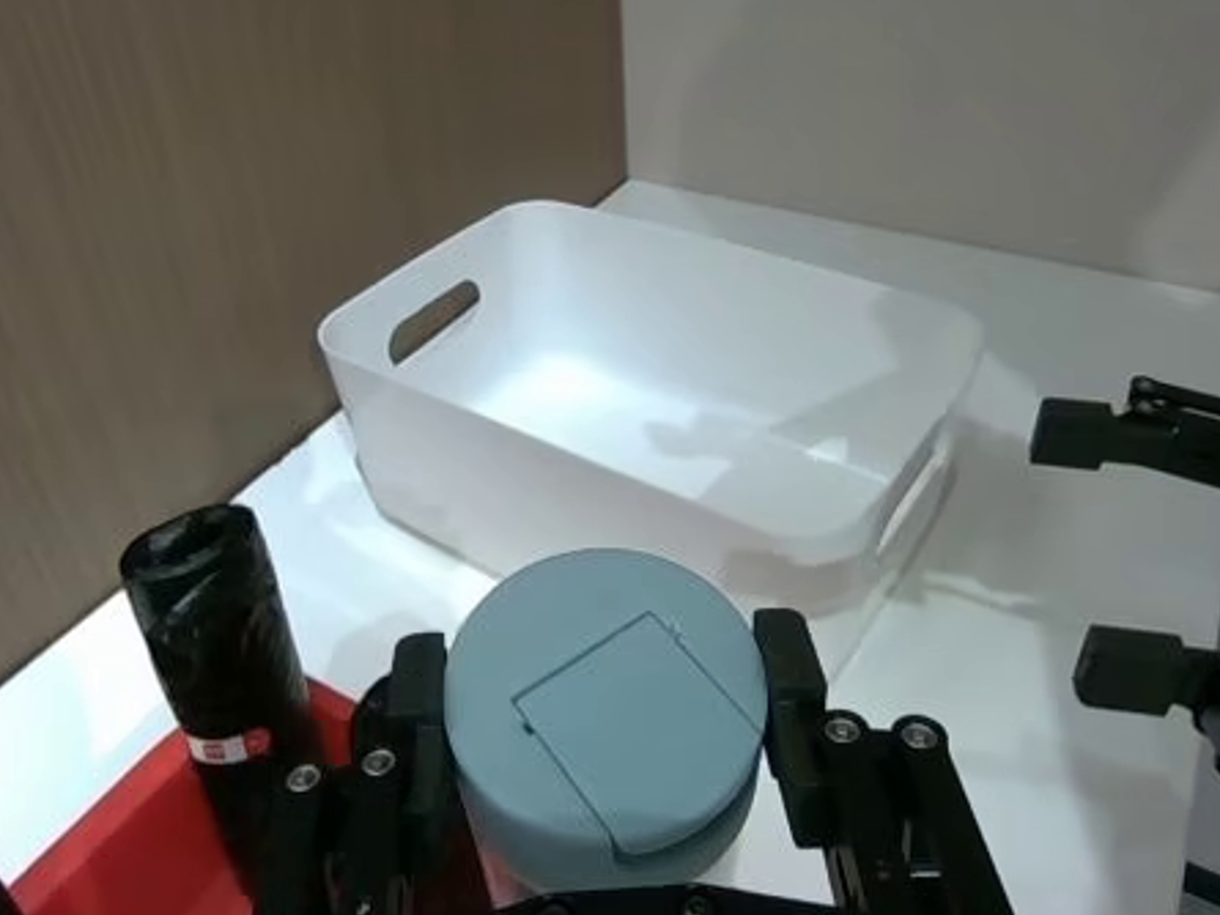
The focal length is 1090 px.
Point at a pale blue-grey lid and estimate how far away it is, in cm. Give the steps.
Location: (601, 697)
Endpoints: (448, 729), (765, 708)
Apparent span = √((765 - 448)² + (729 - 708)²) = 318 px
Actual span ≈ 4.8 cm
Depth = focal length · actual span / apparent span = 1090 · 4.8 / 318 = 16.5 cm
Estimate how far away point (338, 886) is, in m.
0.146
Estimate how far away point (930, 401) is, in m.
0.568
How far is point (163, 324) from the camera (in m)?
0.562
